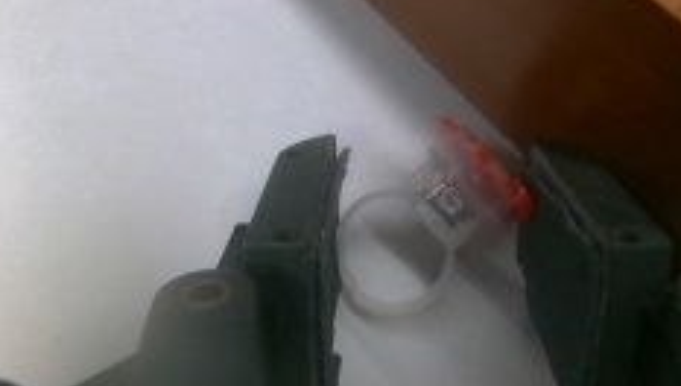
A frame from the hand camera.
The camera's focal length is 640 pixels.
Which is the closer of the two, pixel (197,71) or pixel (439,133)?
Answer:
pixel (439,133)
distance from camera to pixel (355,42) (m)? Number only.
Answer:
0.128
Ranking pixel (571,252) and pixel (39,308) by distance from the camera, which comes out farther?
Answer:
pixel (39,308)
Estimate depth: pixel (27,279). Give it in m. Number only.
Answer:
0.113
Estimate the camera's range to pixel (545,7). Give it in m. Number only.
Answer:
0.086
